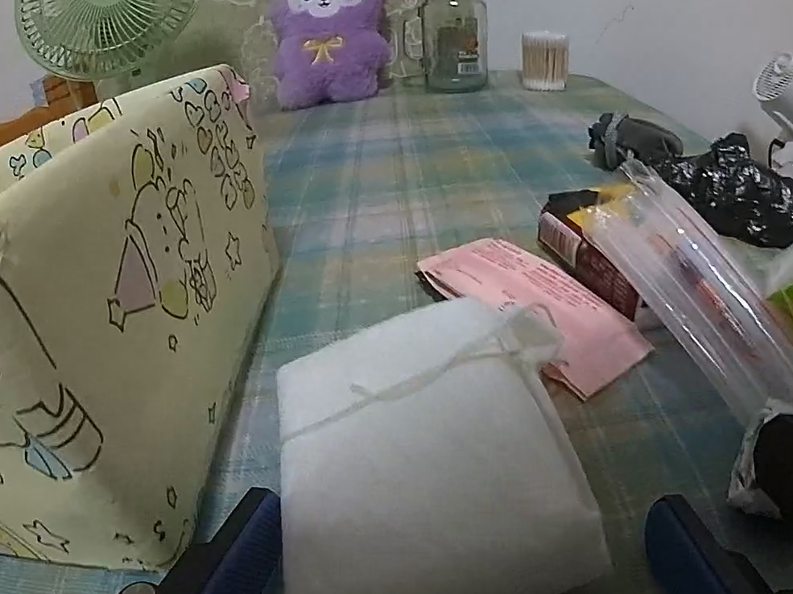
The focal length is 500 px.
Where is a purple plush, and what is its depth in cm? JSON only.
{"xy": [333, 55], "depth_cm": 46.7}
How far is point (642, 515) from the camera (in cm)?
11.9
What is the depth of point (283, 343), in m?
0.18
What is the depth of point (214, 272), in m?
0.14
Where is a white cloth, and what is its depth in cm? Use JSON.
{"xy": [436, 494], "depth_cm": 10.1}
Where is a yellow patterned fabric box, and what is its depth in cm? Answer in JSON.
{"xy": [74, 367], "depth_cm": 7.0}
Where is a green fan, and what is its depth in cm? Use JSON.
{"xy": [132, 8], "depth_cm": 31.1}
